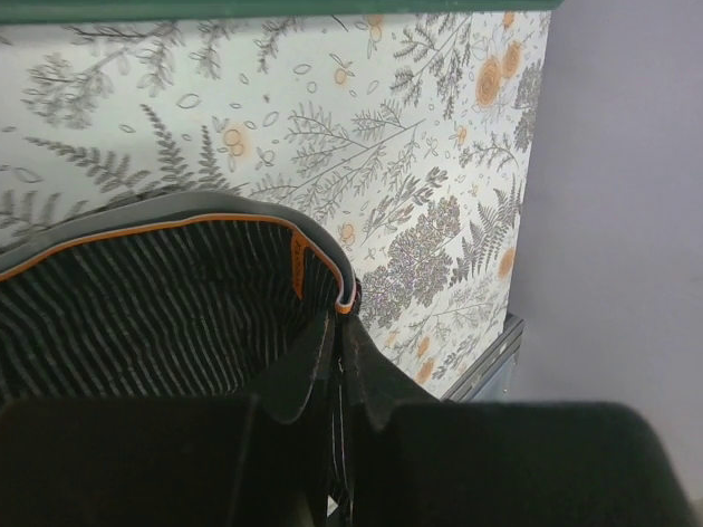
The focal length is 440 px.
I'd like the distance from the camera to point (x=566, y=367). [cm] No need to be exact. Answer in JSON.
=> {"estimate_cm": 64}
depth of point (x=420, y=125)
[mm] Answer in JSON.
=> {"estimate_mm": 318}
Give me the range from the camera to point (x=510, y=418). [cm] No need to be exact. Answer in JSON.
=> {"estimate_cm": 3}
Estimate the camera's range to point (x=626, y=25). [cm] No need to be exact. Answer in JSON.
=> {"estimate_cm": 42}
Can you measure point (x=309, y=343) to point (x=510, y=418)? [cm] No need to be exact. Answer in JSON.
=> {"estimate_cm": 8}
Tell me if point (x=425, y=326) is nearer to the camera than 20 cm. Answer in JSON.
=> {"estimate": false}
